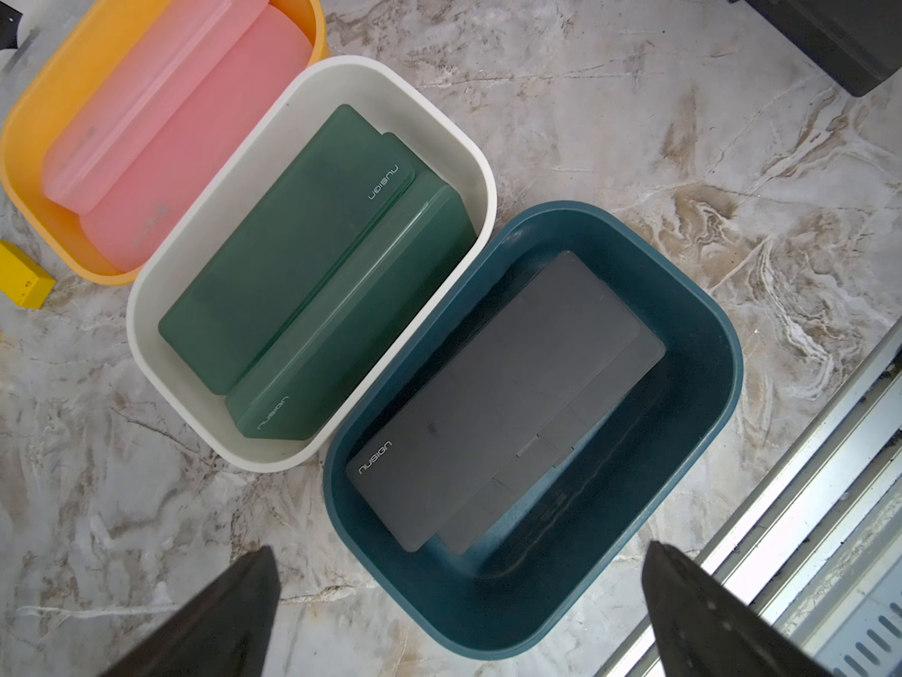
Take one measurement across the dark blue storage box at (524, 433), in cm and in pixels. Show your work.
True span ≈ 24.3 cm
Endpoints: (391, 594), (667, 261)
Span in pixels = √((667 - 391)² + (594 - 261)²) = 433 px
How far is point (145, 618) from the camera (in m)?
0.308
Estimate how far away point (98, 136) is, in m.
0.265
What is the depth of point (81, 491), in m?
0.321
